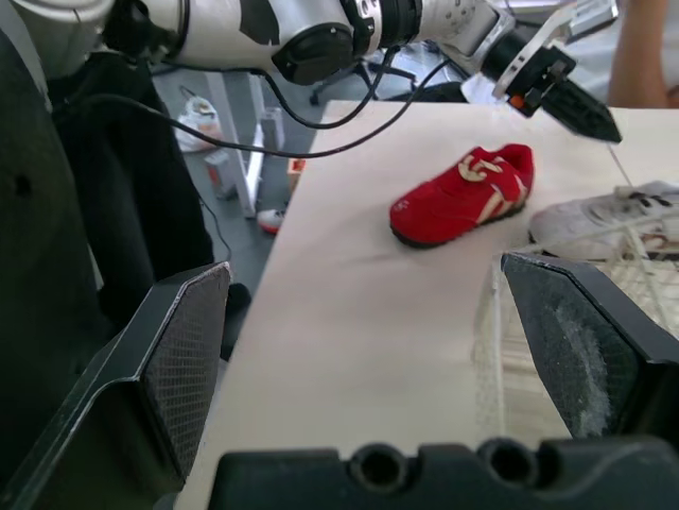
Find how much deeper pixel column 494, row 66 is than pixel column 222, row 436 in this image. 9.7 centimeters farther.
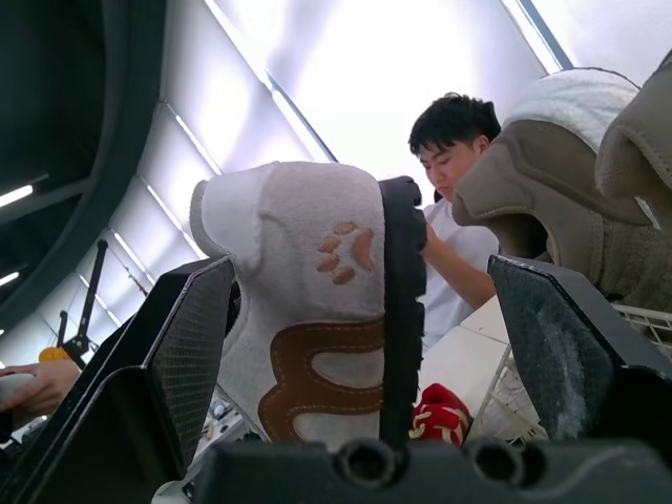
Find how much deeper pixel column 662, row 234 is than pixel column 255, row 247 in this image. 10.8 centimeters farther.
